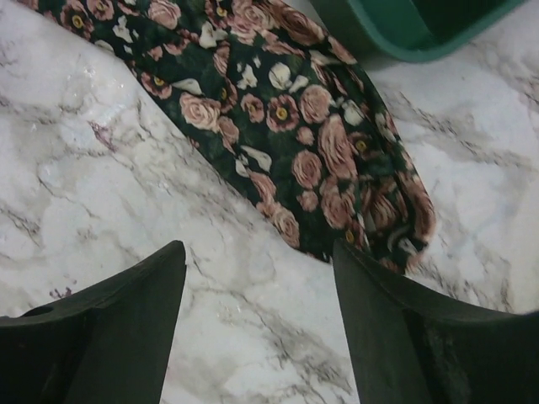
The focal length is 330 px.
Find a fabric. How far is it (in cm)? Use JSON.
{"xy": [263, 90], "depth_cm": 21.1}
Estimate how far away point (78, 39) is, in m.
0.23
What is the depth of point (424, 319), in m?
0.06
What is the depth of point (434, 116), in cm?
23.1
